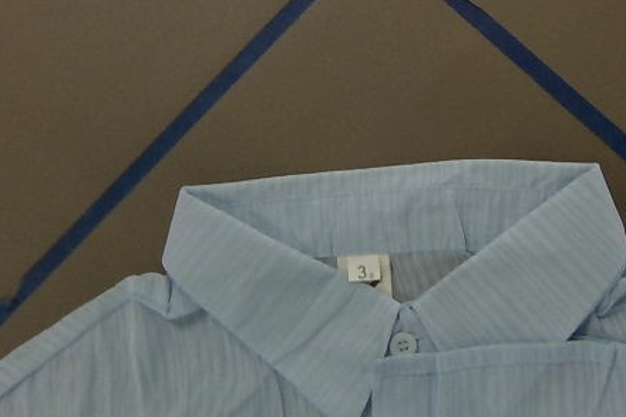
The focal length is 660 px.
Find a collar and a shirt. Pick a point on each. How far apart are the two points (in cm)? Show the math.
Collar: at (537, 222), depth ≈ 29.2 cm
Shirt: at (515, 336), depth ≈ 28.9 cm
Offset in the image plane ≈ 5.0 cm
Depth offset = 29.2 - 28.9 = 0.3 cm
Total distance = sqrt(offset in the image plane^2 + depth offset^2) = sqrt(5.0^2 + 0.3^2) = 5.0 cm
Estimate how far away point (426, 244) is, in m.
0.306
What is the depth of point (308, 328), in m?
0.306
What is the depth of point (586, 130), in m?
0.311
